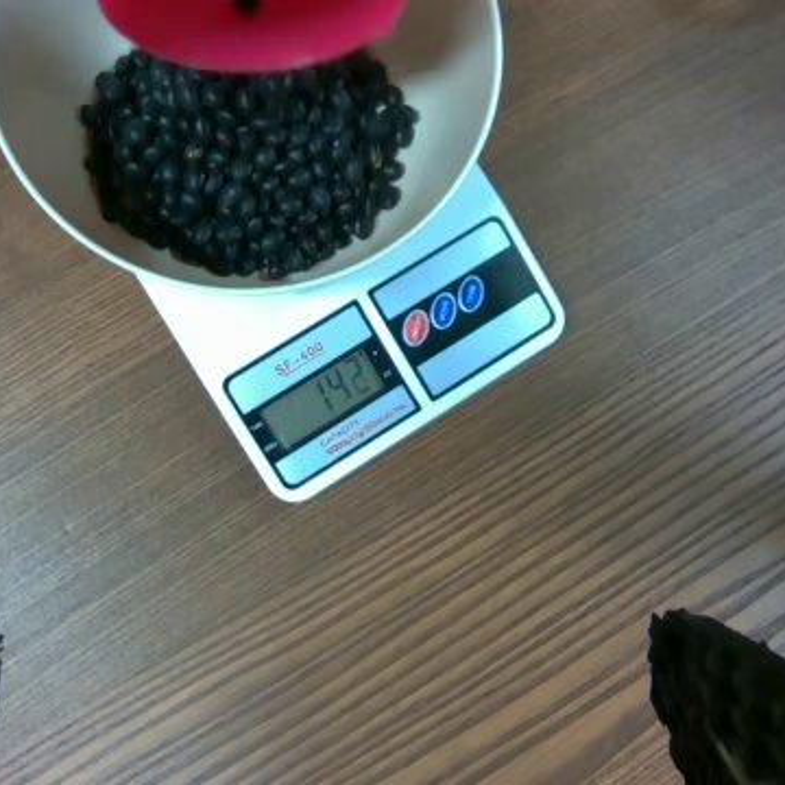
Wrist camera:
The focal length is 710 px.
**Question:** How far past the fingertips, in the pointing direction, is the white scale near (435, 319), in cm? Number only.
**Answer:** 22.1

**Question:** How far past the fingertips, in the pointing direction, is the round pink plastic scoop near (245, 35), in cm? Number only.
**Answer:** 18.9

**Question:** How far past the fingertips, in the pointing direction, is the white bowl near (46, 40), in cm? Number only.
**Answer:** 20.8

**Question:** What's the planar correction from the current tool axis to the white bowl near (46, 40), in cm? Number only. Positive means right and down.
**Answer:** -10.4, -7.5

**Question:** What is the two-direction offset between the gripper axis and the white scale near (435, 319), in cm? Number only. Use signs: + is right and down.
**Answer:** 4.1, 3.4

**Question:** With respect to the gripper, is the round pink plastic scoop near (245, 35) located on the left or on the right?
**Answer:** left

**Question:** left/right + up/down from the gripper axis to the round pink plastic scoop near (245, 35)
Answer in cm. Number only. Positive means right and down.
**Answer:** -3.1, -7.6

